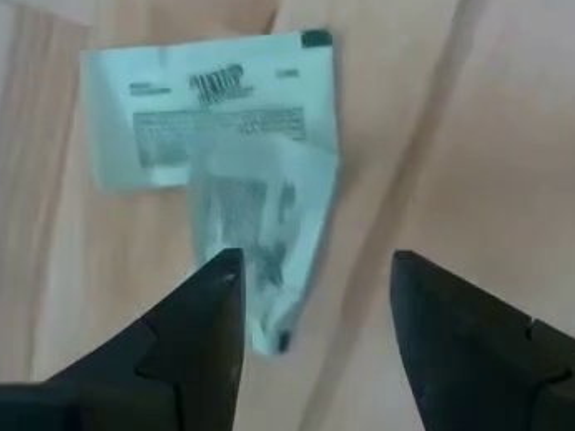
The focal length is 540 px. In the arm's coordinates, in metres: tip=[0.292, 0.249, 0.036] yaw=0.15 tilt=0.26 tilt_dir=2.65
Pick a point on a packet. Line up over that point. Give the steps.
Packet: at (216, 125)
Where the gripper would land: (333, 235)
Offset right in the image ≈ -0.029 m
Offset up in the image ≈ 0.028 m
Image right, in the arm's axes = (cos(yaw), sin(yaw)) = (cos(0.15), sin(0.15)) = (0.989, 0.149)
Image up, in the arm's axes = (-sin(yaw), cos(yaw)) = (-0.149, 0.989)
Move = offset right * image right + offset up * image up = -0.029 * (0.989, 0.149) + 0.028 * (-0.149, 0.989) = (-0.033, 0.023) m
Target = tip + move = (0.292, 0.249) + (-0.033, 0.023) = (0.259, 0.272) m
Length of the move = sqrt((-0.033)^2 + 0.023^2) = 0.040 m
Lined up before the move (within 0.02 m)? 0.040 >= 0.02, so no
